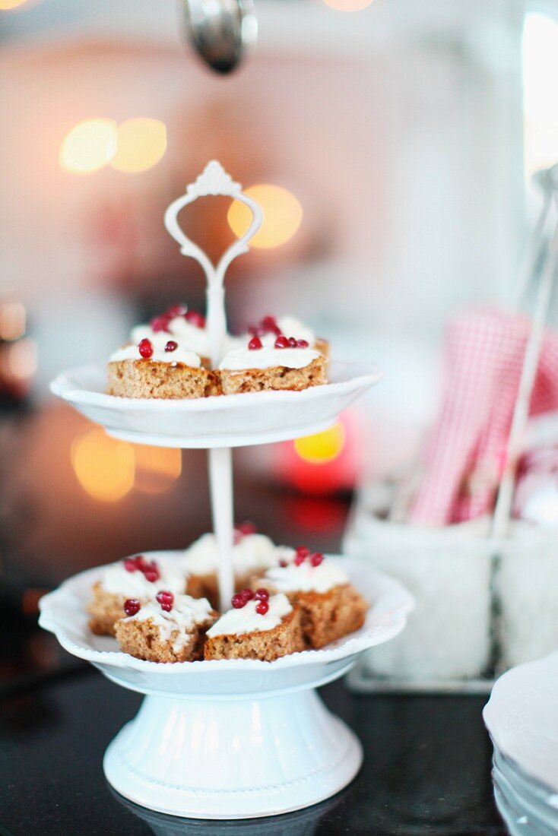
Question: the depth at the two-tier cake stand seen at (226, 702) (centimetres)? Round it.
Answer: 77 cm

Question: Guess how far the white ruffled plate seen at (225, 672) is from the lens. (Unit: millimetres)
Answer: 727 mm

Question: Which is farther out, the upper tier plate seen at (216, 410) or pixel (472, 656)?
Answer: Pixel (472, 656)

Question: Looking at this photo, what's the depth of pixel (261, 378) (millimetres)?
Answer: 731 mm

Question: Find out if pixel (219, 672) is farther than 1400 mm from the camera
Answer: No

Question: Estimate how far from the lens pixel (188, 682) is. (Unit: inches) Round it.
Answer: 29 in

